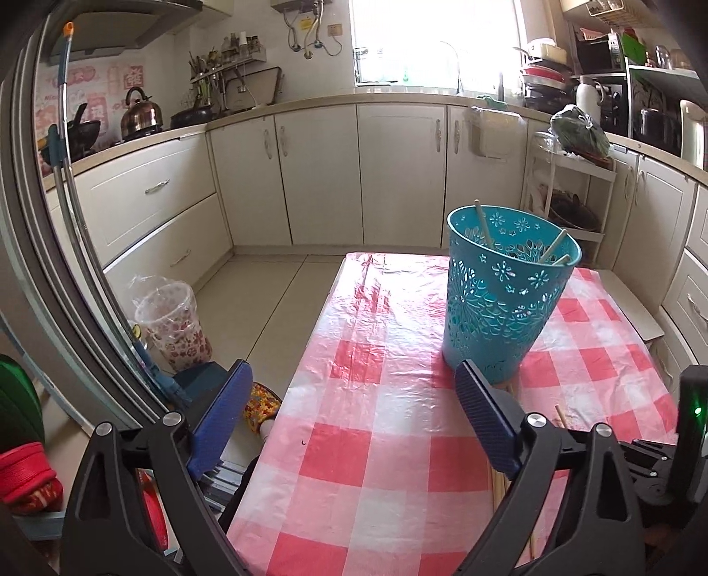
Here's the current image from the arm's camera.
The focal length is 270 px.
camera proximity the pink checked tablecloth at 376,399 vs the white rack at 582,235 ... pink checked tablecloth
farther target (the spot at 430,171, the teal cut-out plastic holder at 505,293) ... spot at 430,171
the spot at 229,298 z-depth (millimeters) ... 1170
